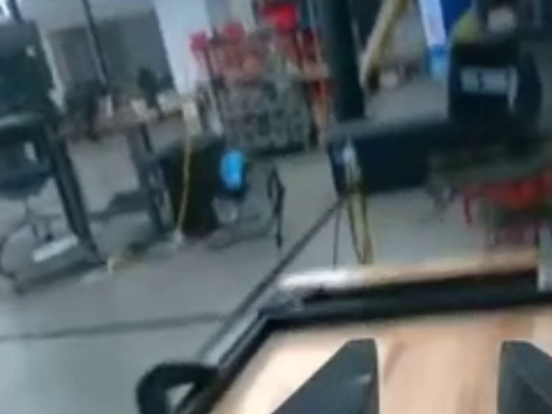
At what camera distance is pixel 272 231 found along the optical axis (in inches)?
159.33

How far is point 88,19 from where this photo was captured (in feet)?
15.059

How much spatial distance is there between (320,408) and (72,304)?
3956 mm

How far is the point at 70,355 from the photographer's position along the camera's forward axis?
3221 millimetres

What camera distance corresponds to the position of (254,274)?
3643 mm

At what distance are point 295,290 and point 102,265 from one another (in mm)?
3606

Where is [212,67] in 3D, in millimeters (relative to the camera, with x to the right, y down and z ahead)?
(-320, -734, 4068)

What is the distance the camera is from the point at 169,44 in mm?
4575

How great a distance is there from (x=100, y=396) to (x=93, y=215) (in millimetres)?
1601

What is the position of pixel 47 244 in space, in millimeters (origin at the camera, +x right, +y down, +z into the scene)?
(-1214, 209, 4191)

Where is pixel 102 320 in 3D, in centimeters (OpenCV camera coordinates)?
(-78.6, 52.7, 353.5)

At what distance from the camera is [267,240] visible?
4.080 metres

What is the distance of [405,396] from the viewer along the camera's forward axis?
57.7 centimetres

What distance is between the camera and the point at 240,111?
4061mm

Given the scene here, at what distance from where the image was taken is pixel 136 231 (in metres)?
4.314
